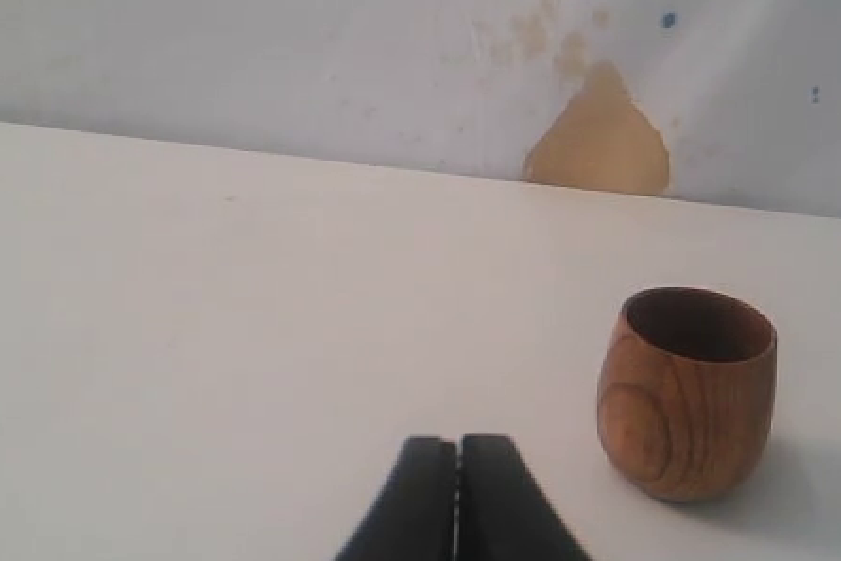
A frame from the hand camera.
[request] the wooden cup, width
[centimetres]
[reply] 5.9 cm.
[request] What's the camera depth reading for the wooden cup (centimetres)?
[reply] 30.4 cm.
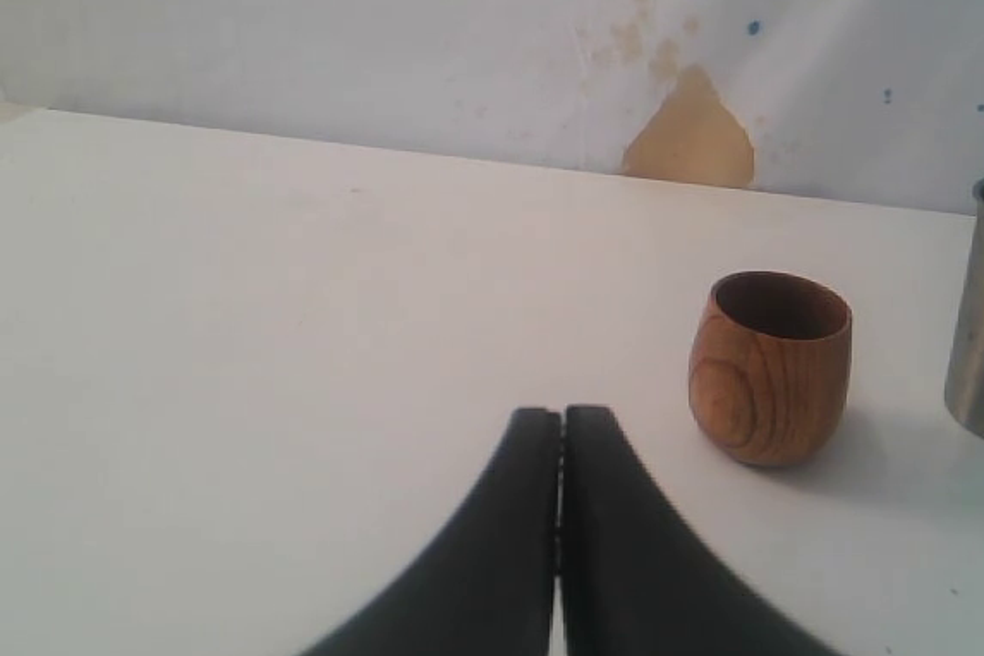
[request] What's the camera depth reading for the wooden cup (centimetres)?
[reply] 30.4 cm.
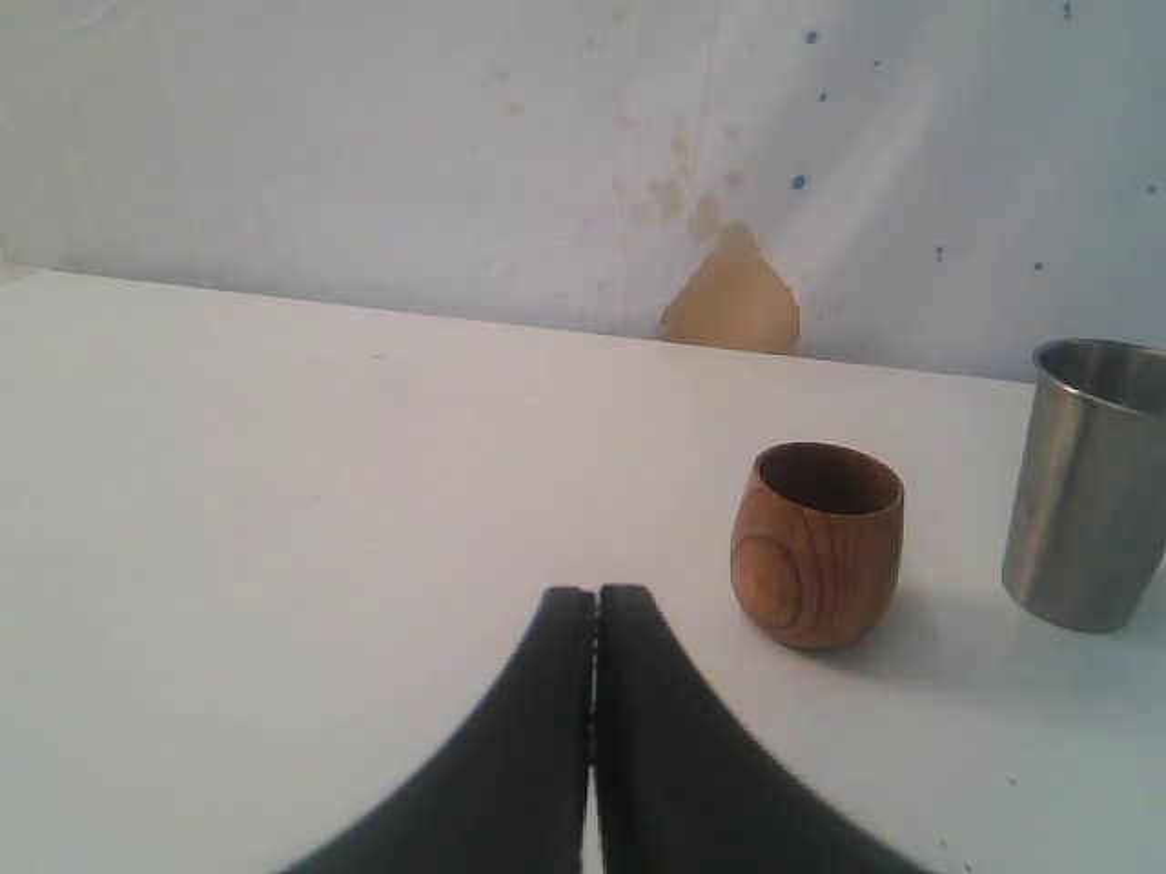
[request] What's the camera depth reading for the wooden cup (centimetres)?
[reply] 30.4 cm.
